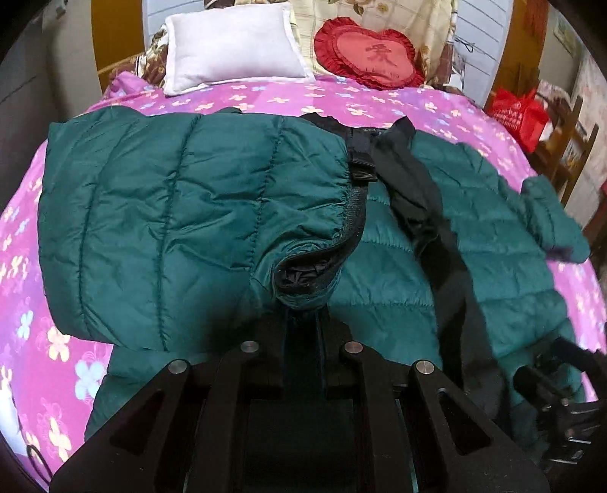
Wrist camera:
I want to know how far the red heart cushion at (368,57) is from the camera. 620 mm.
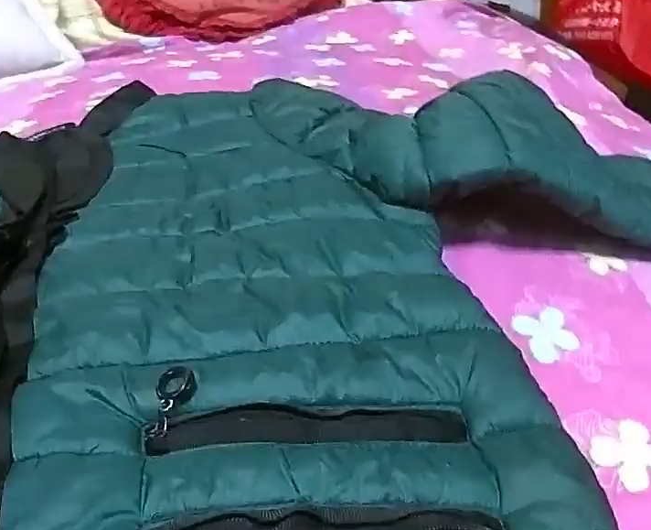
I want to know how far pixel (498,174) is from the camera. 291 mm.
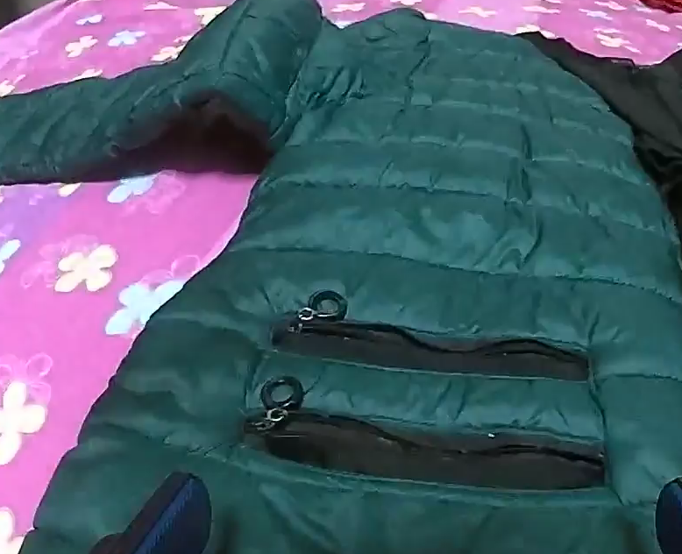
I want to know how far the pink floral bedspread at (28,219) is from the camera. 321 mm.
